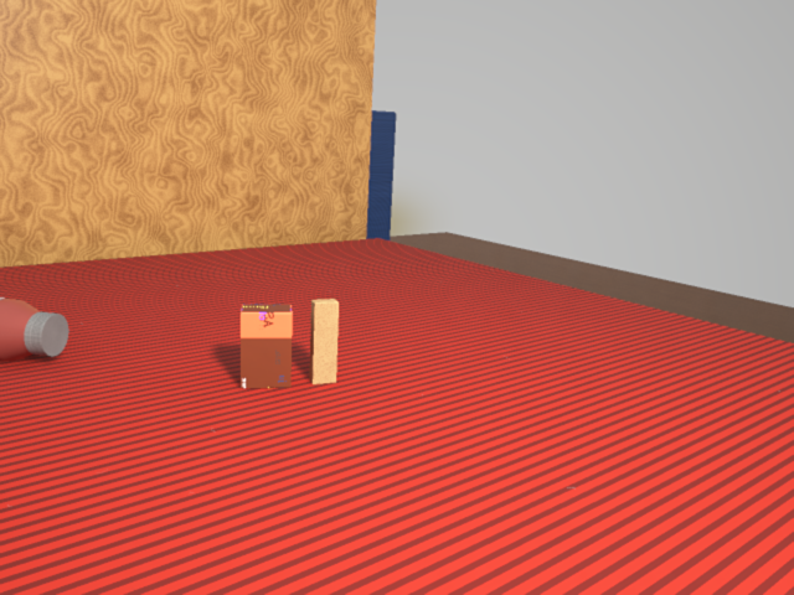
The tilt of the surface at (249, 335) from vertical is 0 degrees.
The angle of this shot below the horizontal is 14 degrees.
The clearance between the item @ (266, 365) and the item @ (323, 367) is 13 millimeters.
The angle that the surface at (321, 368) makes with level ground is 90 degrees.
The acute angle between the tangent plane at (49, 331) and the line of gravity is 2 degrees.
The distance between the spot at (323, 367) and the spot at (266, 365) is 40 millimeters.
